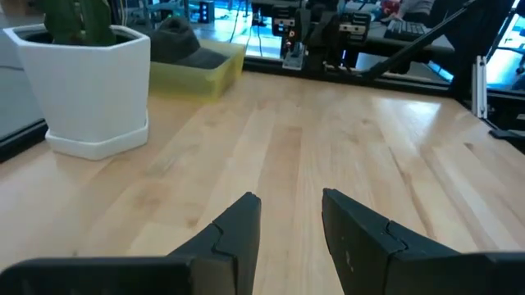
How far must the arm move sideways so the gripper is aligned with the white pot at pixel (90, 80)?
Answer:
left: 20 centimetres
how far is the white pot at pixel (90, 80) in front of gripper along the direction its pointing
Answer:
roughly 19 centimetres
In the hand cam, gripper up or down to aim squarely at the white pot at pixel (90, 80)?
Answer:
up
